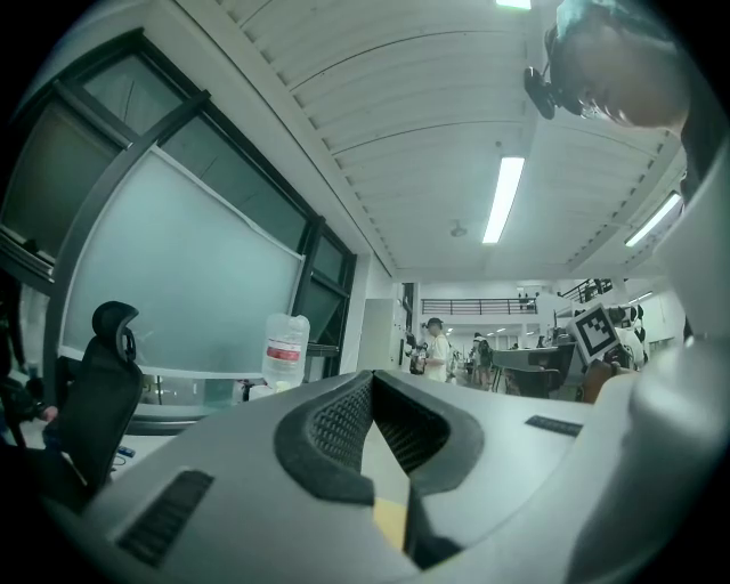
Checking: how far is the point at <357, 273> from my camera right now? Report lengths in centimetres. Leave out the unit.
265.8
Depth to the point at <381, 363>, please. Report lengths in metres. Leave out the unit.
2.045
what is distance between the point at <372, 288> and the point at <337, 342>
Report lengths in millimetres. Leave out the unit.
1002
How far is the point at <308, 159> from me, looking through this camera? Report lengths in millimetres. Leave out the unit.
1295
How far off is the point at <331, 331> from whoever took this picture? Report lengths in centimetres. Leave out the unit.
238.3
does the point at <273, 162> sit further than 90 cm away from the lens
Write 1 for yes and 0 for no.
1
